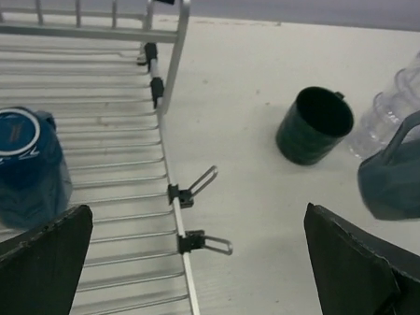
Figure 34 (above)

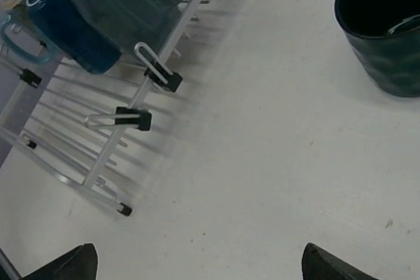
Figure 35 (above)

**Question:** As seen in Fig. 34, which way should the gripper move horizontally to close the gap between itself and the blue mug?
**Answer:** Left.

